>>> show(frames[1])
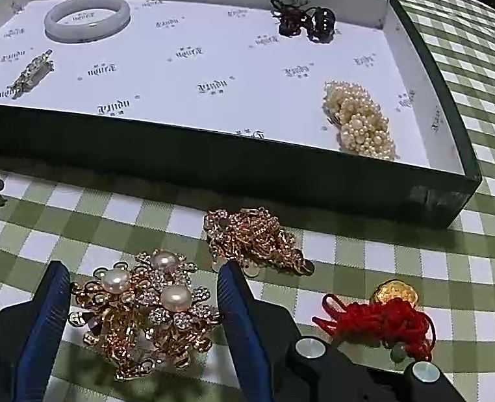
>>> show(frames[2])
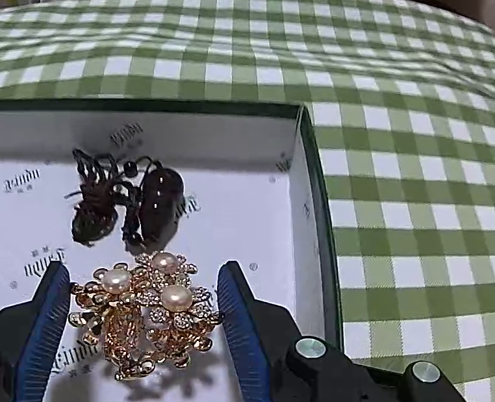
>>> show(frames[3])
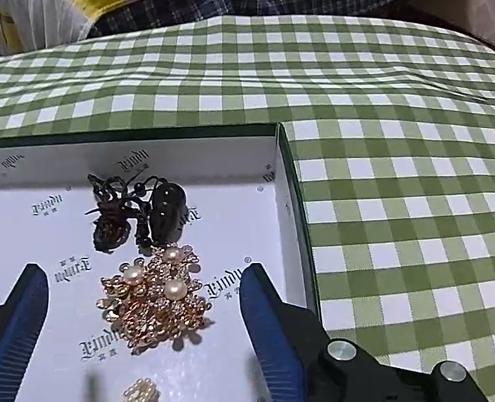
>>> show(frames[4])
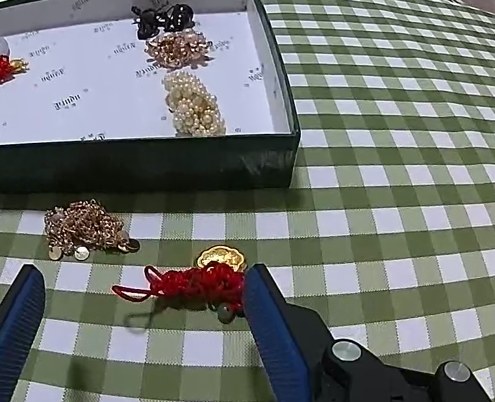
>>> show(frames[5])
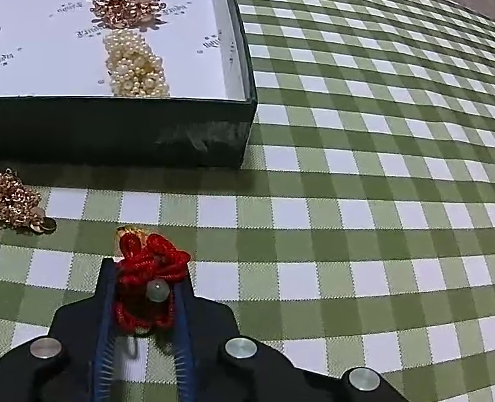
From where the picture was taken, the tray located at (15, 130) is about 5.2 inches away.
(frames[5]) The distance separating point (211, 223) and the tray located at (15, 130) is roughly 3.3 inches.
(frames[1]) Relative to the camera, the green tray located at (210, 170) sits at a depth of 6.7 inches.
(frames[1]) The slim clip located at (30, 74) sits 8.5 inches from the camera.
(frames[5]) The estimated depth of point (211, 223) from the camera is 5.8 inches.
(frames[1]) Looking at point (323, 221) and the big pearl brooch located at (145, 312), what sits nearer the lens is the big pearl brooch located at (145, 312).
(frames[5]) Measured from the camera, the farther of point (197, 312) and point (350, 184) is point (350, 184).
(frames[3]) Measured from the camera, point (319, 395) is 2.9 inches away.
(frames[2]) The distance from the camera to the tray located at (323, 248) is 5.1 inches.
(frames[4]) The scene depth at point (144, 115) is 9.0 inches.
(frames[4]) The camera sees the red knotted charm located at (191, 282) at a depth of 6.0 inches.
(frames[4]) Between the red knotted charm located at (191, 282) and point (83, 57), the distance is 8.3 inches.
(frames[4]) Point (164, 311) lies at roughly 6.1 inches from the camera.
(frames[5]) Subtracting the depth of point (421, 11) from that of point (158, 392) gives -8.7 inches.
